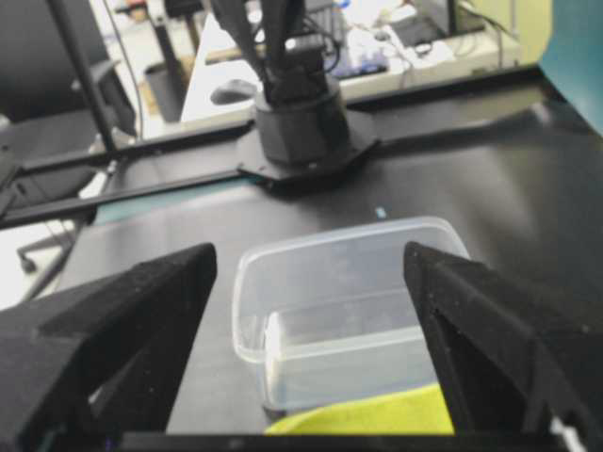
Let me know the depth of the spot at pixel (235, 153). (Unit: m) Reply in plain English. Answer: Approximately 0.887m.
is the spot at pixel (437, 421) closer than 0.19m to the camera
Return a boolean. Answer: false
Camera-to-towel range? (Unit: m) Reply in plain English. Answer: 0.453m, roughly.
